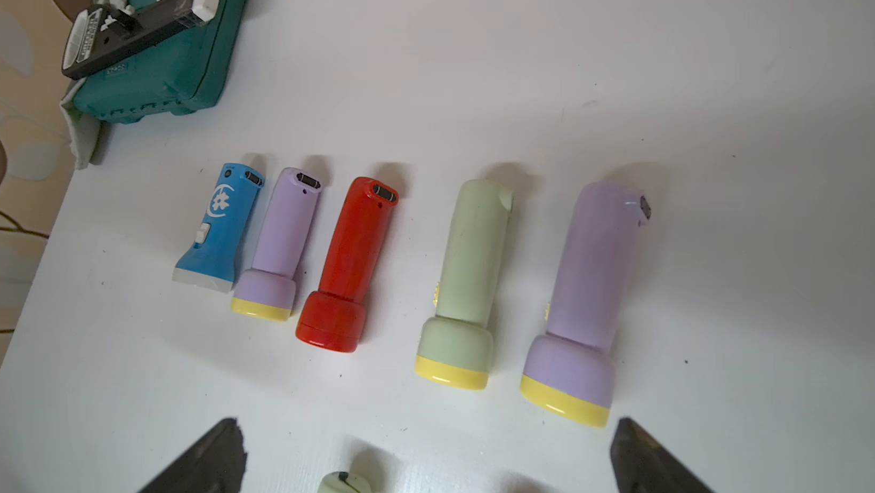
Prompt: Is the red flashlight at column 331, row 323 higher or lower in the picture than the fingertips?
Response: higher

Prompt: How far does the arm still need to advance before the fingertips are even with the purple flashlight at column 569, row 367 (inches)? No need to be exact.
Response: approximately 3 inches

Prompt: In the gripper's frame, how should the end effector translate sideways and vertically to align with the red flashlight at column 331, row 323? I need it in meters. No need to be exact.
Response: left by 0.07 meters, then down by 0.08 meters

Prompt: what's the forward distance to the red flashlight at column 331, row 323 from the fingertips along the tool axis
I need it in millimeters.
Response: approximately 141 millimeters

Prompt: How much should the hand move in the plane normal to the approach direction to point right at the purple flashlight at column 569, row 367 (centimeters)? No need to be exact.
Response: right by 7 centimeters, then down by 5 centimeters

